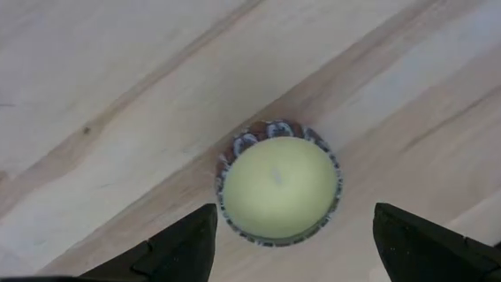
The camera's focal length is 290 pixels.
- What's the camera's distance to the patterned tin at (279, 187)? Reply in plain English.
- From where the picture was taken, the patterned tin at (279, 187) is about 14.0 centimeters away.
- how wide is the patterned tin at (279, 187), more than 3 centimeters? Reply YES or NO.
- YES
